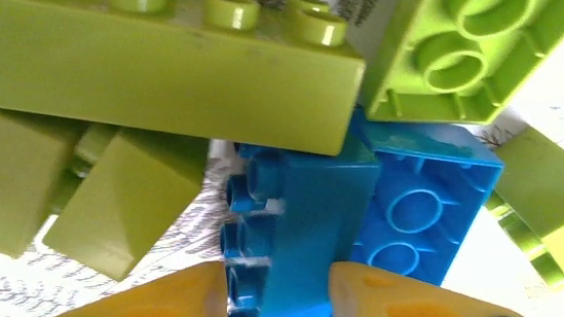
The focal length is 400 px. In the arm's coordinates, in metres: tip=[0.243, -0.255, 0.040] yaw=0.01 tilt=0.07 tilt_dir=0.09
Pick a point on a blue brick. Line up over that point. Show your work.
Blue brick: pixel (301, 234)
Spot straight below the gripper: (281, 278)
Offset right in the picture ≈ 0.004 m
Offset up in the picture ≈ 0.017 m
Picture right, in the arm's axes = (cos(yaw), sin(yaw)) = (cos(0.01), sin(0.01)) = (1.000, 0.010)
Picture up, in the arm's axes = (-sin(yaw), cos(yaw)) = (-0.010, 1.000)
Move = offset right × picture right + offset up × picture up = 0.004 × (1.000, 0.010) + 0.017 × (-0.010, 1.000) = (0.004, 0.017) m
Goal = tip + move = (0.243, -0.255) + (0.004, 0.017) = (0.247, -0.238) m
Length of the move = √(0.004² + 0.017²) = 0.017 m
Lined up to begin with (within 0.02 m)? 0.017 < 0.02, so yes
